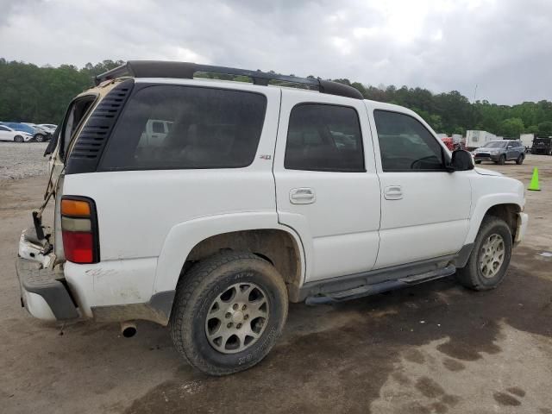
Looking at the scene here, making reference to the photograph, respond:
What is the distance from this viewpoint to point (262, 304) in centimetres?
301

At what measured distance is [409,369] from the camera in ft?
10.0

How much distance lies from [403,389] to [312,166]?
162cm

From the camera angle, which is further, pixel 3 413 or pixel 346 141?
pixel 346 141

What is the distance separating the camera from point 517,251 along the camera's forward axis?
634cm

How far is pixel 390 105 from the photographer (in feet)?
12.0

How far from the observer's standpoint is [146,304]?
2555 mm

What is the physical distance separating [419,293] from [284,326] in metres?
1.89

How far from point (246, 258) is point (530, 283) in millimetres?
3823

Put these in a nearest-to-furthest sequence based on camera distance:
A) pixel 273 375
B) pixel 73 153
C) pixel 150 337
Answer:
pixel 73 153, pixel 273 375, pixel 150 337

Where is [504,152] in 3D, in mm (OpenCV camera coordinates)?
(13953, -3337, 26141)

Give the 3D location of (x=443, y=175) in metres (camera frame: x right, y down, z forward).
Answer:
(1.51, -0.28, 3.87)

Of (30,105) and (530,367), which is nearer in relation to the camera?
(530,367)

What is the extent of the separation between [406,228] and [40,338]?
3.11 m

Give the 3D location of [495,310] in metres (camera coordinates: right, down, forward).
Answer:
(2.14, 1.01, 4.19)

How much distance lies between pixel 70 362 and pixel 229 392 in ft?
4.06

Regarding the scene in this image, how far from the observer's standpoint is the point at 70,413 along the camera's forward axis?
2549 millimetres

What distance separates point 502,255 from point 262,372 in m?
3.19

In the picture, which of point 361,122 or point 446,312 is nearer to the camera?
point 361,122

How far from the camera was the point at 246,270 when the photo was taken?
9.30ft

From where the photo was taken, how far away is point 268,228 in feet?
9.43

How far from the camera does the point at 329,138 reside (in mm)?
3260

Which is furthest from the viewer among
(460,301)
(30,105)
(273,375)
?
(30,105)
